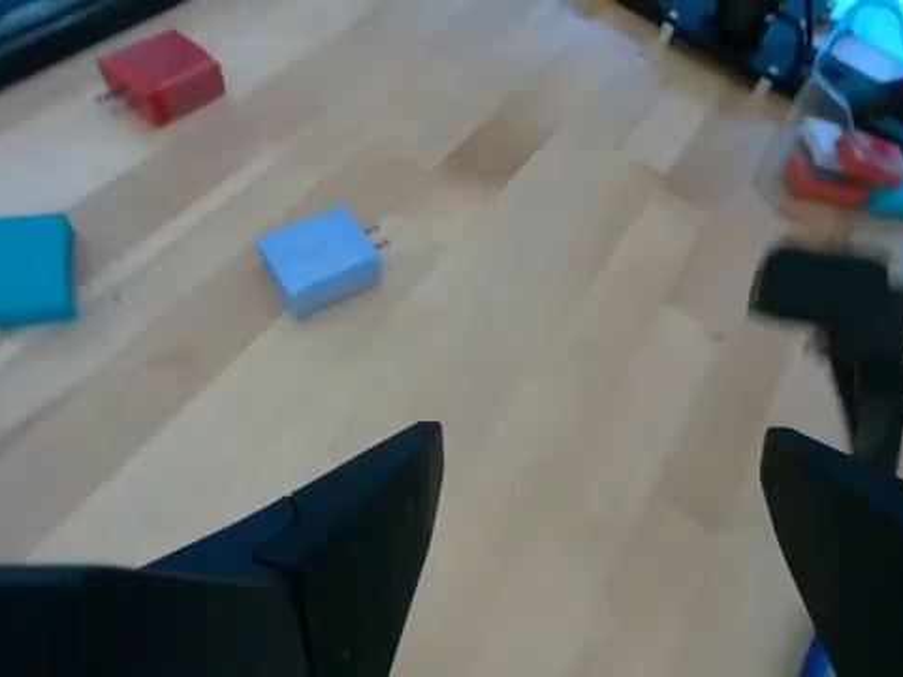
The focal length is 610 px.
When the light blue rectangular block at (x=318, y=252) is pulled away from the red block at (x=158, y=74), which side of the light blue rectangular block at (x=318, y=252) goes first, left or right?

Right.

Scanning the camera image from right to left, does the light blue rectangular block at (x=318, y=252) show up earlier than the gripper?

No.

Suppose the image is mirrored top-to-bottom; is the red block at (x=158, y=74) then positioned higher in it than the teal block at (x=31, y=241)?

No.

Pulling a blind down over this picture from the top, which disappears first: the red block at (x=158, y=74) or the light blue rectangular block at (x=318, y=252)?

The red block.

With x increasing rightward, is the step dx from the image centre to the red block at (x=158, y=74) positive?

No.

